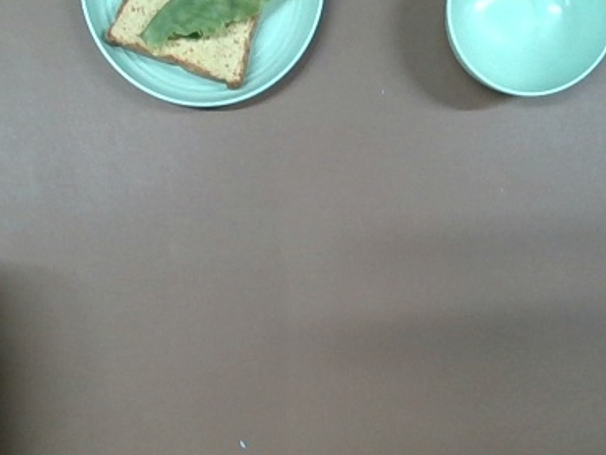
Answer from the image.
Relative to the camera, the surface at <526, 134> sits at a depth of 55.9 centimeters.
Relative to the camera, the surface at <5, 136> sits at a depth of 53.4 centimeters.
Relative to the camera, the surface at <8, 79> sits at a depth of 53.1 centimeters.
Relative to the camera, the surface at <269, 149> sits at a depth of 54.7 centimeters.
